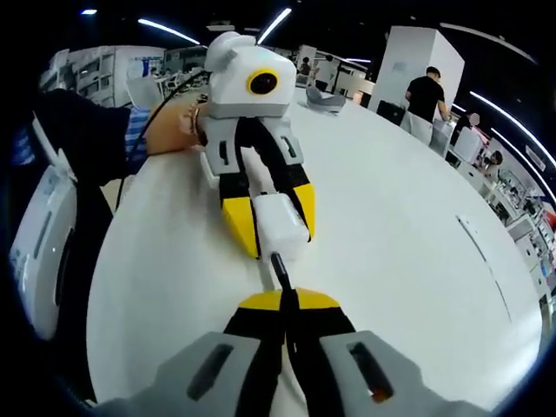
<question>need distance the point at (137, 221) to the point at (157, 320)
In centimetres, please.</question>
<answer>That's roughly 10.9 centimetres.</answer>
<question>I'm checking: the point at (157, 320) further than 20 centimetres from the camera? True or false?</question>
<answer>false</answer>
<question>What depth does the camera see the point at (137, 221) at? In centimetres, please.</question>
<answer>The point at (137, 221) sits about 14.7 centimetres away.</answer>
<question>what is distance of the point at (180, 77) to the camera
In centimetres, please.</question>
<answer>I'd say 384.6 centimetres.</answer>
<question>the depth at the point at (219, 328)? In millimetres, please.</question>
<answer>Estimated at 100 millimetres.</answer>
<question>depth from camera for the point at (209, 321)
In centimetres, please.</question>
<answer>10.2 centimetres or so.</answer>
